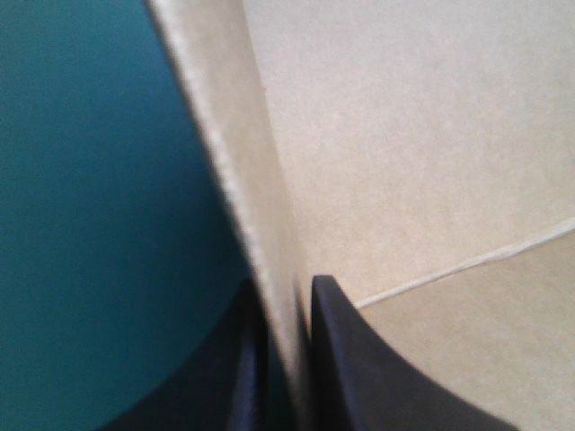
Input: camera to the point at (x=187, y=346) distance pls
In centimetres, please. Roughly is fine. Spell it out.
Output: Twenty-four centimetres
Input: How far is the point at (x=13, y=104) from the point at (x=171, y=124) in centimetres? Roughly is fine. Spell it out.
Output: Eight centimetres
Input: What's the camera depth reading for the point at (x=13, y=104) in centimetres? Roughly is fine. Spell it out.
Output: Twenty-three centimetres
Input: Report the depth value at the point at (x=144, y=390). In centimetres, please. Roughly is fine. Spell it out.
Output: Twenty-four centimetres
